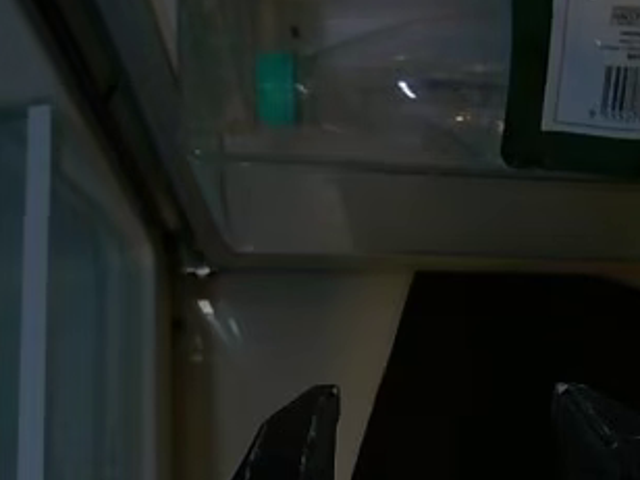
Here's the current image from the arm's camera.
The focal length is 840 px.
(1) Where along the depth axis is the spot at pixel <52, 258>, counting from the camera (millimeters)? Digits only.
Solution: 426
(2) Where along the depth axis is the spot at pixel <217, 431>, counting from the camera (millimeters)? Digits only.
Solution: 690
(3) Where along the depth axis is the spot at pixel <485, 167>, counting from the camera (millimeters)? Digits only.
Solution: 345
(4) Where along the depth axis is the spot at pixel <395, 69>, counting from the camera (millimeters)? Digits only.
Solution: 370
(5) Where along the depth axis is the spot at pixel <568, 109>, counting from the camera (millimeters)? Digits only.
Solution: 294
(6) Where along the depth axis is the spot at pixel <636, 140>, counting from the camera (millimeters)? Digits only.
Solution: 291
